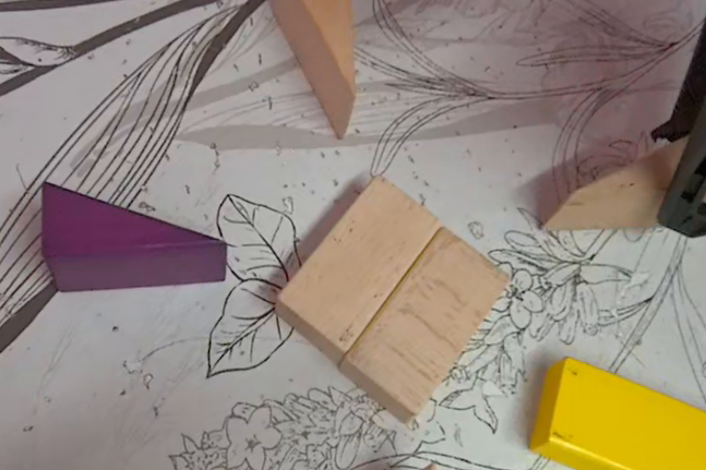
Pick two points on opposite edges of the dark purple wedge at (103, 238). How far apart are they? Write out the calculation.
Physical span ≈ 5.4 cm
Endpoints: (40, 238), (212, 238)
Apparent span = 212 - 40 = 172 px
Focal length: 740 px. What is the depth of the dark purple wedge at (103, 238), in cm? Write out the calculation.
Distance from the camera = focal length × physical span / apparent span = 740 × 5.4 / 172 = 23.2 cm
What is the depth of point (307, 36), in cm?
28.1
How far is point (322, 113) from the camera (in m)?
0.292
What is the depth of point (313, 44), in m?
0.279
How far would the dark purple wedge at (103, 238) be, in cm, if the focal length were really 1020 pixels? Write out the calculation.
Distance from the camera = focal length × physical span / apparent span = 1020 × 5.4 / 172 = 32.0 cm
